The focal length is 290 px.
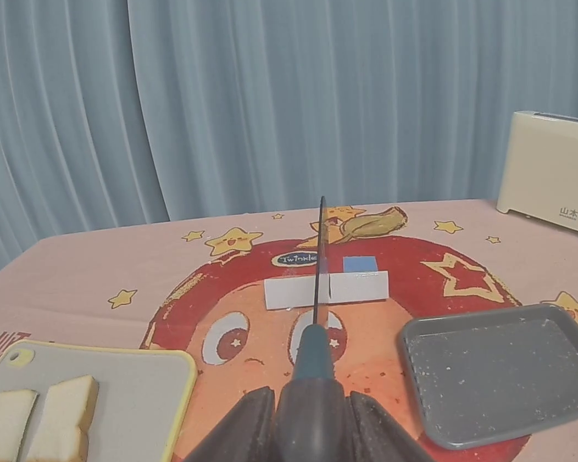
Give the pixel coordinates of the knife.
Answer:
(313,344)

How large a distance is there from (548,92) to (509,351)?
107.7 centimetres

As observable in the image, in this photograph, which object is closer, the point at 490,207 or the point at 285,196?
the point at 490,207

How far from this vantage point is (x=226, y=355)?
0.219m

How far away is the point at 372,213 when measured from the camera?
43.4cm

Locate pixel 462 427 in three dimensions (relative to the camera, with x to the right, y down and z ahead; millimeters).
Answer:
(101, 116, 127)

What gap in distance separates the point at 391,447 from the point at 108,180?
124.4 centimetres

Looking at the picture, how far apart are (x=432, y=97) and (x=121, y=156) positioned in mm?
1099

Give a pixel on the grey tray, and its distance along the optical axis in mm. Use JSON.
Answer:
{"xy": [500, 370], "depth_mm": 157}

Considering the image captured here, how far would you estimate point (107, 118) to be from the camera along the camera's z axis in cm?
91.5

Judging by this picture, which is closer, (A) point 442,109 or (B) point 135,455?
(B) point 135,455

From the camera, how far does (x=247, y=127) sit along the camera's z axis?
3.074ft

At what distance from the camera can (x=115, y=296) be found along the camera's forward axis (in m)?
0.315

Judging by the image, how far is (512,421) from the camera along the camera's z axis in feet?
0.397

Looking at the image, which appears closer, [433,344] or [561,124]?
[433,344]

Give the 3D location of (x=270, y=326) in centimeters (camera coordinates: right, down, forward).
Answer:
(-1.8, 8.4, 24.3)

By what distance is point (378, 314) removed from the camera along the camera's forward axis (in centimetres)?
23.7

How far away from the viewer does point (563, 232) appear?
30.4 cm
